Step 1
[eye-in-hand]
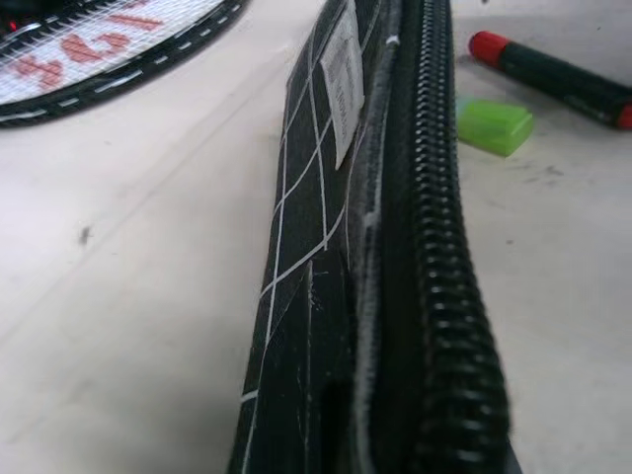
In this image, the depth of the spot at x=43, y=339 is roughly 0.173 m.
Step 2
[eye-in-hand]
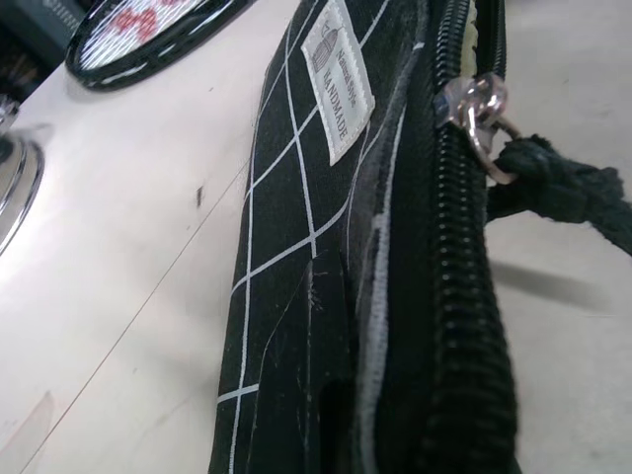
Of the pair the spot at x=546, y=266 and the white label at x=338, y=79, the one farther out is the white label at x=338, y=79.
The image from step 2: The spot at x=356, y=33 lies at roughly 0.125 m from the camera.
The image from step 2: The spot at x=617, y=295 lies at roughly 0.100 m from the camera.
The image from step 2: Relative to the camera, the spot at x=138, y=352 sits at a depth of 0.167 m.
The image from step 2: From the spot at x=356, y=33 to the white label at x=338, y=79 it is 0.016 m.
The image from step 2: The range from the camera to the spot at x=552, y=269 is 0.110 m.
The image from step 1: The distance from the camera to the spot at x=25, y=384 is 0.159 m.
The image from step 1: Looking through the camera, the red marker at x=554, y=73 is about 0.217 m away.
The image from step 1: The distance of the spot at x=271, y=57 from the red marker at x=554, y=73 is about 0.209 m.
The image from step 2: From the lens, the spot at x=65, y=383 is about 0.176 m away.
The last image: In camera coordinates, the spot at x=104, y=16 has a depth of 0.415 m.
